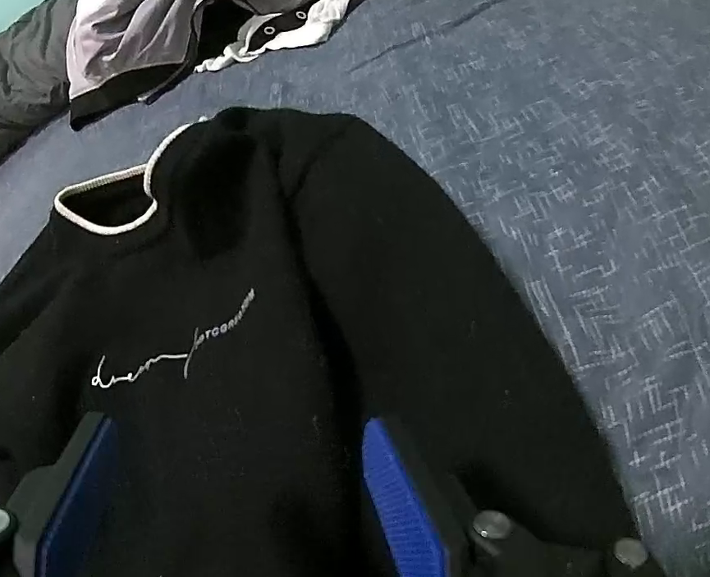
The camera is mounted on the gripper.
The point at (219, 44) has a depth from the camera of 21 in.
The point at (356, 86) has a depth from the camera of 15 in.
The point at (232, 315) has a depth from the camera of 9 in.
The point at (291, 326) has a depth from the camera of 8 in.
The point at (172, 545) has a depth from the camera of 6 in.
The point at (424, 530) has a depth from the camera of 3 in.
